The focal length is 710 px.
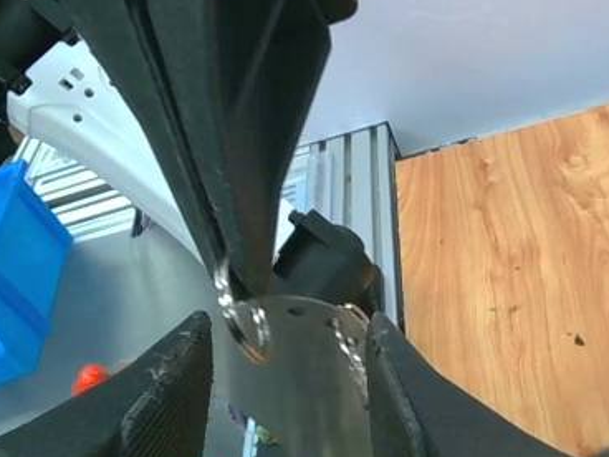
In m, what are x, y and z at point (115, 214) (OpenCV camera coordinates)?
(-0.228, -0.017, 0.863)

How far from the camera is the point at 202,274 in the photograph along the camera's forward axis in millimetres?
727

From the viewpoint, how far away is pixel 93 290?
30.65 inches

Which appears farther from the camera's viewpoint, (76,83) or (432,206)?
(432,206)

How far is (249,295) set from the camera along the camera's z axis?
159 millimetres

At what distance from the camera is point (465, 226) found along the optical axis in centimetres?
63.4

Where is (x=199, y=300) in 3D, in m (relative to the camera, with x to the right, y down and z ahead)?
(-0.103, 0.071, 0.702)

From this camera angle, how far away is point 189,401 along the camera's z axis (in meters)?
0.12

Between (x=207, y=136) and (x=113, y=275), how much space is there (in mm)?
665

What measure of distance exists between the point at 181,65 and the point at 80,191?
0.83m

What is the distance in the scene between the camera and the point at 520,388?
503 millimetres

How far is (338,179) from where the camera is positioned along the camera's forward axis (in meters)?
0.74

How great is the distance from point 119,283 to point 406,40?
0.39 metres

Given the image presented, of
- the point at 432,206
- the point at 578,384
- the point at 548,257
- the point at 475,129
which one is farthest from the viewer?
the point at 475,129

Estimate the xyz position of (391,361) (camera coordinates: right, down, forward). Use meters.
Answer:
(0.014, 0.021, 0.112)

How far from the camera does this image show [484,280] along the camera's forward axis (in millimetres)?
583

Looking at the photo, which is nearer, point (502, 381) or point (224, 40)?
point (224, 40)

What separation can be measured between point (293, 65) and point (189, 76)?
0.142 feet

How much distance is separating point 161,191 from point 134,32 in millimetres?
310

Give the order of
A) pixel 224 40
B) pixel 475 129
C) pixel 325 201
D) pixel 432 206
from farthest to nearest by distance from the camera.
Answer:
pixel 475 129 → pixel 325 201 → pixel 432 206 → pixel 224 40

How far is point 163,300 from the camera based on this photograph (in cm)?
72.5

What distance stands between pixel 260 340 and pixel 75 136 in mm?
326

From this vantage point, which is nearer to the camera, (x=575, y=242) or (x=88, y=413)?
(x=88, y=413)
